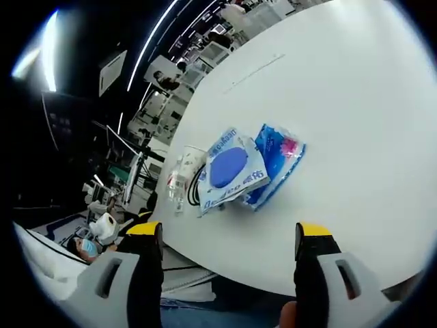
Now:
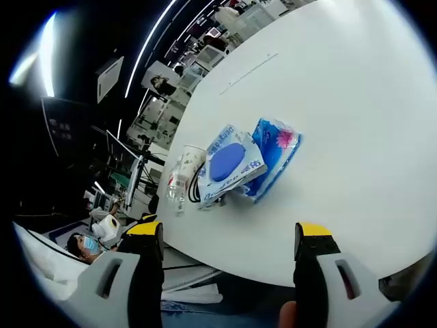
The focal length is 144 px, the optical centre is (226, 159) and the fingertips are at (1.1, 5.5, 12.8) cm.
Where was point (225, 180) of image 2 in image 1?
[226, 187]
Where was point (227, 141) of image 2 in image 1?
[229, 144]
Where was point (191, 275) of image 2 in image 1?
[190, 277]
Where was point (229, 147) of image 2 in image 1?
[231, 152]
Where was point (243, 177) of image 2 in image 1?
[245, 188]
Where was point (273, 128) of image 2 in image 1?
[277, 136]
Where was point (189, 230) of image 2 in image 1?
[188, 232]
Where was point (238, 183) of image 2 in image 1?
[240, 194]
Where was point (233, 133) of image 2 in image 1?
[235, 136]
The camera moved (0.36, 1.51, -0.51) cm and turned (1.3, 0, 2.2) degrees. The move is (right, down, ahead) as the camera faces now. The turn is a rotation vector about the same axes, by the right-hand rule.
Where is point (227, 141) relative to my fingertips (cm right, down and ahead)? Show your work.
In image 1: (229, 144)
Lens distortion: small
Without the rotation = (229, 144) rotated by (-1.3, 0, -2.2) degrees = (228, 147)
Shift in y = 147 - 141 = 6 px, too small to triangulate
Depth by eye ≈ 32.8 cm
Right of the camera ≈ 0.4 cm
Down from the camera ≈ -4.3 cm
From the fingertips = (right, down, depth) - fingertips = (0.4, -4.3, 32.8) - (1.1, 5.5, 12.8) = (-0.7, -9.8, 20.0) cm
Between the fingers? no
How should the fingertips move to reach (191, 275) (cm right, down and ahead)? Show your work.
In image 1: (190, 277)
Lens distortion: too large to triangulate
Depth by eye ≈ 20.3 cm
Right of the camera ≈ -6.6 cm
Down from the camera ≈ 22.1 cm
From the fingertips = (right, down, depth) - fingertips = (-6.6, 22.1, 20.3) - (1.1, 5.5, 12.8) = (-7.7, 16.6, 7.5) cm
Between the fingers? no
